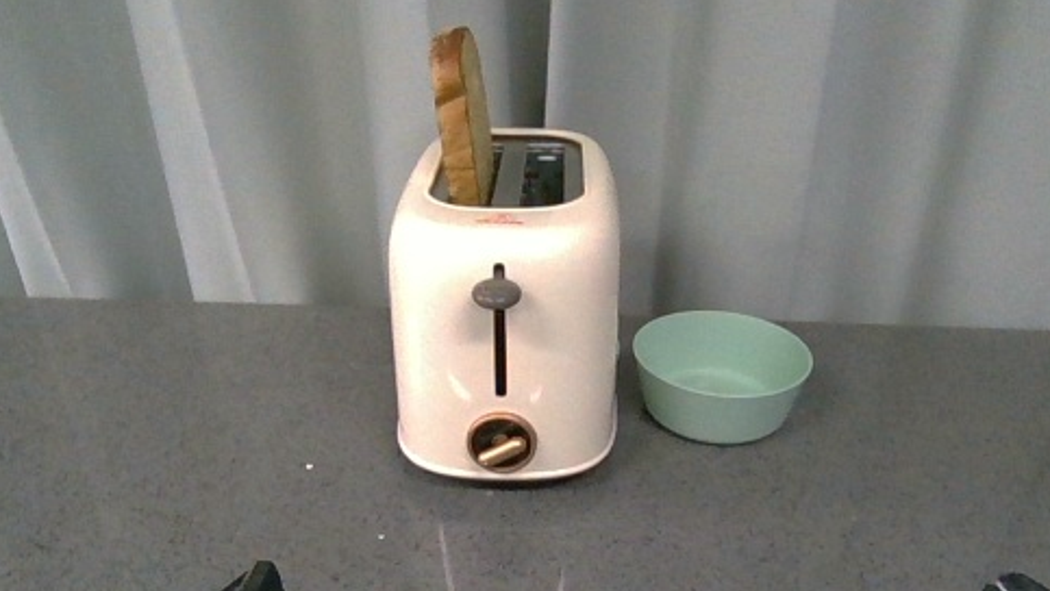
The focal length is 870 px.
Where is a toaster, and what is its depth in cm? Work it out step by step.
Pixel: (501, 285)
Endpoints: (392, 305), (616, 305)
Size in pixels = 616 − 392 = 224 px
Actual size ≈ 12.2 cm
Distance = focal length × actual size ÷ size in pixels = 870 × 12.2 ÷ 224 = 47.4 cm
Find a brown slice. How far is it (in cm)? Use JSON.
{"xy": [464, 111], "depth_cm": 48.1}
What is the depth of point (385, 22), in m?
0.610
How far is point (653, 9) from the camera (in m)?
0.625
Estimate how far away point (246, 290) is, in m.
0.739
